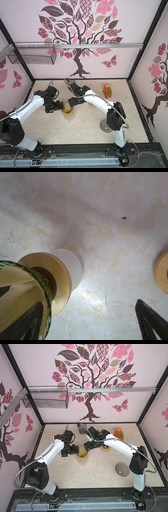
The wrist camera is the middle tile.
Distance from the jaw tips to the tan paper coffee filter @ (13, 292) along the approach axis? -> 2.8 centimeters
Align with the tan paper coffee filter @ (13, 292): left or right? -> Left
